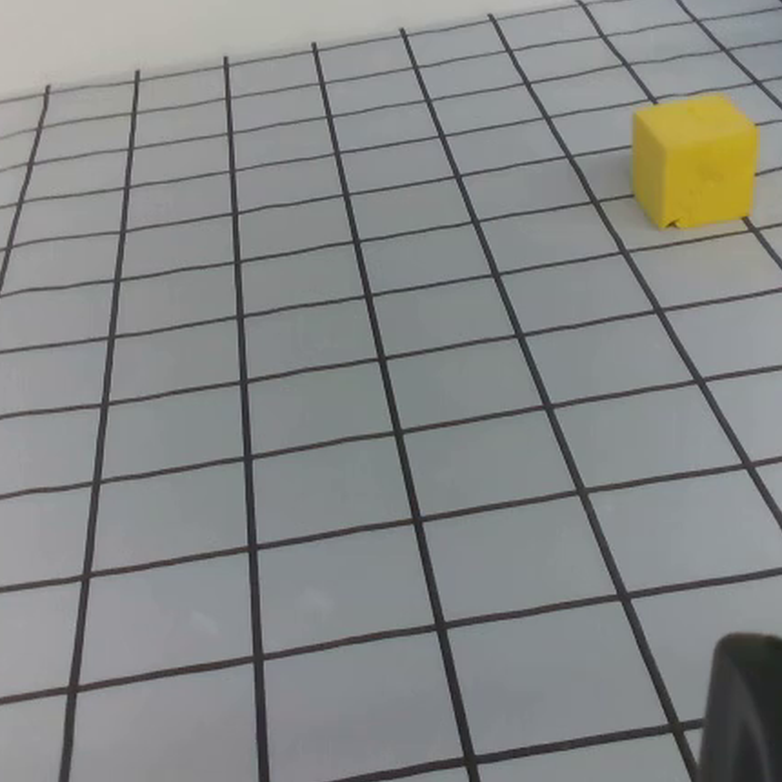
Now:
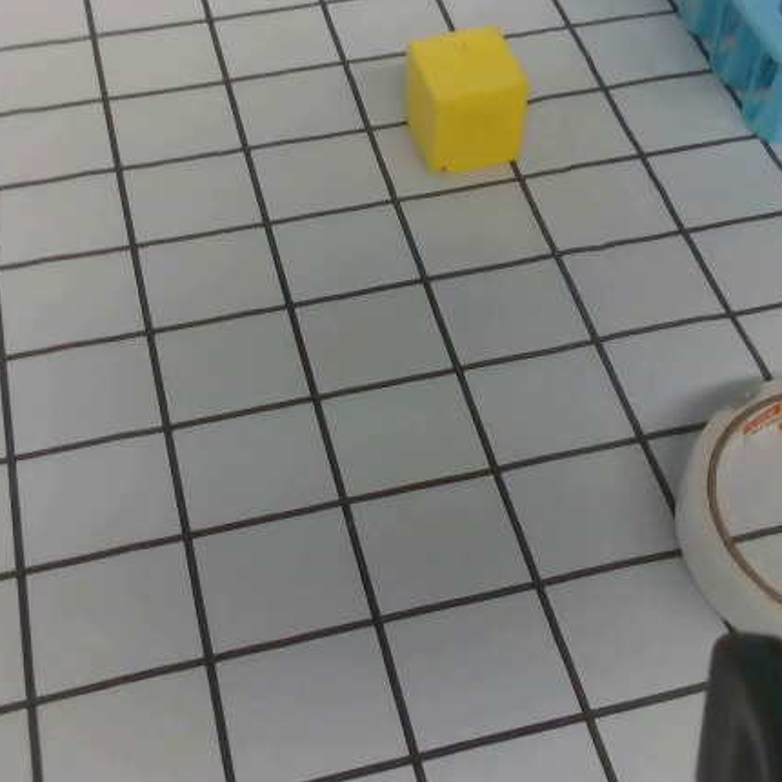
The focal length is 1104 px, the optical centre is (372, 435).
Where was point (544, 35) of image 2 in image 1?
[769, 125]
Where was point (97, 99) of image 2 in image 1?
[339, 195]
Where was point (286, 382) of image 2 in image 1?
[517, 395]
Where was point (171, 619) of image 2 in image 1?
[401, 590]
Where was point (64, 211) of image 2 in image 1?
[306, 274]
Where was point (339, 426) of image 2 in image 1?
[573, 429]
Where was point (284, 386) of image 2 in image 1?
[515, 398]
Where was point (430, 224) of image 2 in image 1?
[661, 268]
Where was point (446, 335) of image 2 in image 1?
[684, 353]
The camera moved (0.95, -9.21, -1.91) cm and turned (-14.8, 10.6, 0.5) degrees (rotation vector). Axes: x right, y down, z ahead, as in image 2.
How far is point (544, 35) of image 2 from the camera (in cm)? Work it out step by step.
In image 1: (769, 125)
Lens distortion: small
With the camera's turn undone = (769, 125) rotated by (14.8, -10.6, -0.5) degrees = (576, -193)
Shift in y = -193 - 35 = -228 px
Pixels from centre = -193 - 435 = -628 px
Depth = (focal length * move down - pixels from centre * move ahead) / shift = (1104 * (-9.21) - (-628) * (-1.91)) / (-228) = (-10167.84 - 1199.48) / (-228) = -11367.32 / (-228) = 49.9 cm
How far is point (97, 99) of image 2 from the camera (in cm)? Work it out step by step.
In image 1: (339, 195)
Lens distortion: small
With the camera's turn undone = (339, 195) rotated by (14.8, -10.6, -0.5) degrees = (112, -139)
Shift in y = -139 - 99 = -238 px
Pixels from centre = -139 - 435 = -574 px
Depth = (focal length * move down - pixels from centre * move ahead) / shift = (1104 * (-9.21) - (-574) * (-1.91)) / (-238) = (-10167.84 - 1096.34) / (-238) = -11264.18 / (-238) = 47.3 cm
